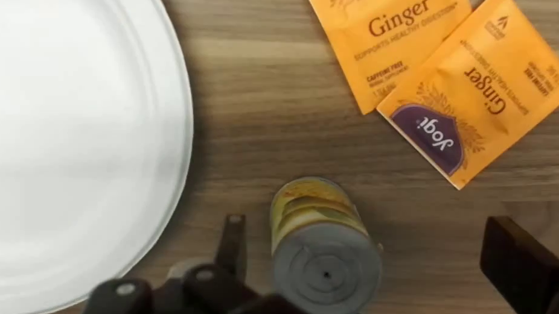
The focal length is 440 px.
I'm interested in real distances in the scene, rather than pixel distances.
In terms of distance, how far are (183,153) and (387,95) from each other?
0.10 m

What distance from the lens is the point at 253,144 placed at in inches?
8.92

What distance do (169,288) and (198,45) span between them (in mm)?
131

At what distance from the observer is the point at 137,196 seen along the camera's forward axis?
21.9 centimetres

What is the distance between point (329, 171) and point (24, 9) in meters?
0.16

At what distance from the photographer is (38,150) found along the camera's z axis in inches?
8.76

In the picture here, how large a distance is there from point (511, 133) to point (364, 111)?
0.08 metres

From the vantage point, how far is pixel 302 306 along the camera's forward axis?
164 millimetres

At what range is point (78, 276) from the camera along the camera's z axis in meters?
0.22

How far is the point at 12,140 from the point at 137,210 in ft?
0.23

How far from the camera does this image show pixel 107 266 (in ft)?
0.73

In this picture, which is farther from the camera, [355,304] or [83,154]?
[83,154]

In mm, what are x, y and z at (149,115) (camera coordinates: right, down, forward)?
(-61, -19, 208)

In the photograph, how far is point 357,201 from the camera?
236 mm

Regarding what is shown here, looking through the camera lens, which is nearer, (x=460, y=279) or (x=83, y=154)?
(x=83, y=154)

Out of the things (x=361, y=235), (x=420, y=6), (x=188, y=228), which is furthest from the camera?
(x=188, y=228)

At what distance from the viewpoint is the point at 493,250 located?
0.497 feet

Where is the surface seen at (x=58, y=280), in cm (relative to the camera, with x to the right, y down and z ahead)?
(-11.2, 6.3, 22.4)

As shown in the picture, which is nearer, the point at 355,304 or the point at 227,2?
the point at 355,304

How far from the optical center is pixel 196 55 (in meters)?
0.21

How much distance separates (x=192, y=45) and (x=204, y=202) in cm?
8.0

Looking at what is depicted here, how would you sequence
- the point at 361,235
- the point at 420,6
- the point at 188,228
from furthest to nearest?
the point at 188,228 → the point at 420,6 → the point at 361,235

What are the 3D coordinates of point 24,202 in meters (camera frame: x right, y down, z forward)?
(-0.132, 0.024, 0.229)
